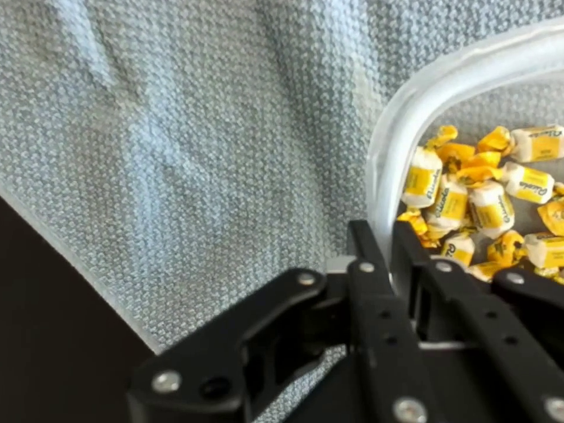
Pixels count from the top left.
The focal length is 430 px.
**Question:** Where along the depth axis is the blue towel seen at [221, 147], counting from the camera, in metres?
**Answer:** about 0.214 m

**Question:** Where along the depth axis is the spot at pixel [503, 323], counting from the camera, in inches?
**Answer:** about 3.6 in

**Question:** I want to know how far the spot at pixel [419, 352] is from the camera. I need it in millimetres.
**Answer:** about 84 mm

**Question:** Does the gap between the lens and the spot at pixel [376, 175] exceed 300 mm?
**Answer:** no

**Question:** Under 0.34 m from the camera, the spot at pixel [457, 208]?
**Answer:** yes

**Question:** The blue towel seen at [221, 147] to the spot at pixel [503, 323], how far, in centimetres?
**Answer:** about 15.6 cm

